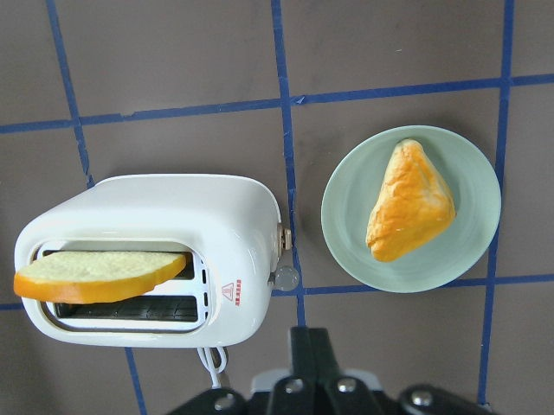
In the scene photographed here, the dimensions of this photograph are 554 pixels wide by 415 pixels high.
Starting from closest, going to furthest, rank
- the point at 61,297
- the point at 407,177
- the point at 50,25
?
the point at 61,297 < the point at 407,177 < the point at 50,25

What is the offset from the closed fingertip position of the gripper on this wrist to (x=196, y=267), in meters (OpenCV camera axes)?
(-0.080, -0.009, 0.164)

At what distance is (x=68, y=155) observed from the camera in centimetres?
47.8

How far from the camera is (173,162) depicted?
465 mm

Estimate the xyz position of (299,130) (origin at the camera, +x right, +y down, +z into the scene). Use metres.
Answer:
(0.019, -0.081, 0.436)

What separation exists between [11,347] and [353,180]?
0.57 meters

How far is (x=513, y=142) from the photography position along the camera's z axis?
16.21 inches

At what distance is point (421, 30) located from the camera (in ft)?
1.27

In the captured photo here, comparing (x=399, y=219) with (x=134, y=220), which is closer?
(x=134, y=220)

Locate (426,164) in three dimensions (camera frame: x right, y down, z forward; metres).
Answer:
(0.141, -0.039, 0.392)

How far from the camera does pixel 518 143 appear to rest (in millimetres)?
412

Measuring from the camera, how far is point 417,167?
392 millimetres

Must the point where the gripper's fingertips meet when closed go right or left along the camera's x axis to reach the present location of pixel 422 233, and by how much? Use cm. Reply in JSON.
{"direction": "right", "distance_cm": 13.8}

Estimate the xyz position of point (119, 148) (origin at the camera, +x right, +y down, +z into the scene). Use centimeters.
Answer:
(-18.9, -6.6, 46.7)

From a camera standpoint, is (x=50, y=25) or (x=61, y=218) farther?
(x=50, y=25)

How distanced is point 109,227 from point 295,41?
253mm

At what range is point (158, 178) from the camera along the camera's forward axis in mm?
442

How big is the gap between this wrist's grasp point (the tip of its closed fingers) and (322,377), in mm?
41

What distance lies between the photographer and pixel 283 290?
495 mm

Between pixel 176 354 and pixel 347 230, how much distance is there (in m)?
0.31

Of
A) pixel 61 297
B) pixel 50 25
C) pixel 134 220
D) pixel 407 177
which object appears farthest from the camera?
pixel 50 25

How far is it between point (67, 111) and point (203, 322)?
299 millimetres

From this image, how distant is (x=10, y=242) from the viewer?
21.04 inches

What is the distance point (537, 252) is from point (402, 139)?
0.677 feet

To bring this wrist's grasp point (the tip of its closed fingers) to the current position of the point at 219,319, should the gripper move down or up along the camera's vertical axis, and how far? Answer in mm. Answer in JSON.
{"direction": "down", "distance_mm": 36}

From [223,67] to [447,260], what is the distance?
32.7 cm

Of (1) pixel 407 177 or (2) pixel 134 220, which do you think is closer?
(2) pixel 134 220
